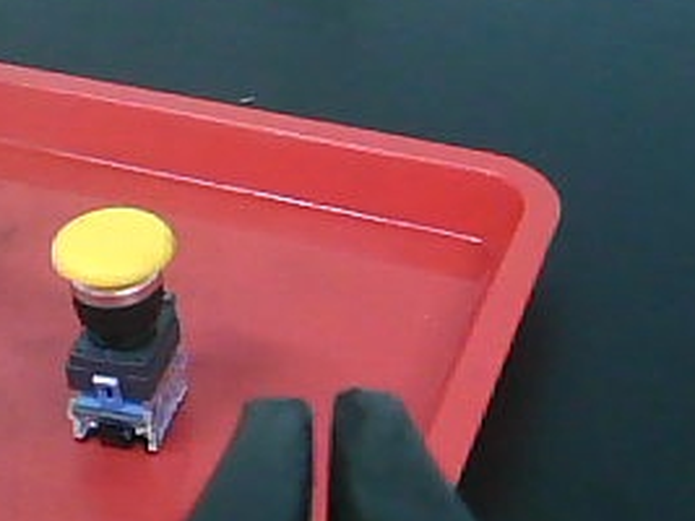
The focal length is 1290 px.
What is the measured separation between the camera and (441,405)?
0.418 m

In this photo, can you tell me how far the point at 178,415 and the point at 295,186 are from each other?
0.140m

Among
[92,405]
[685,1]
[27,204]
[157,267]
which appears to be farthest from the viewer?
[685,1]

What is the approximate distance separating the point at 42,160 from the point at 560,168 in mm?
238

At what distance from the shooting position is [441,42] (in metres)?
0.687

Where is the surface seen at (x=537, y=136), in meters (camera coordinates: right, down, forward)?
(0.090, -0.059, 0.608)

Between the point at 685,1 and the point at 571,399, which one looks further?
the point at 685,1

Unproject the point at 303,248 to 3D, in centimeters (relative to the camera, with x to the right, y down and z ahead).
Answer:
(-1.9, -0.5, 53.5)

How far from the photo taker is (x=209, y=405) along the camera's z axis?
45.9 cm

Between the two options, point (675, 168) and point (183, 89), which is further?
point (183, 89)

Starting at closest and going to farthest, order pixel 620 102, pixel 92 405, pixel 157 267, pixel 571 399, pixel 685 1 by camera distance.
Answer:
pixel 157 267
pixel 92 405
pixel 571 399
pixel 620 102
pixel 685 1

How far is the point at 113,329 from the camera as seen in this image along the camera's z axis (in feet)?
1.356

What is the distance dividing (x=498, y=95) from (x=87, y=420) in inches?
11.60

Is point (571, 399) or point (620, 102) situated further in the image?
point (620, 102)

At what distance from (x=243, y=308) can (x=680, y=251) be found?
182 millimetres

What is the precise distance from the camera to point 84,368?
16.64 inches

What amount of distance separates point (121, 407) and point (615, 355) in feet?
0.600

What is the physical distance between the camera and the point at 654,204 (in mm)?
562

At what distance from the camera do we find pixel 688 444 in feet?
1.465

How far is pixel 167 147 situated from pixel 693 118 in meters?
0.253

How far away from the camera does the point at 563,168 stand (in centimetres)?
58.7

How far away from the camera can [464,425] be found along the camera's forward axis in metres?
0.410

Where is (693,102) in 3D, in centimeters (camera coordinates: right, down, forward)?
(17.0, -7.8, 63.5)
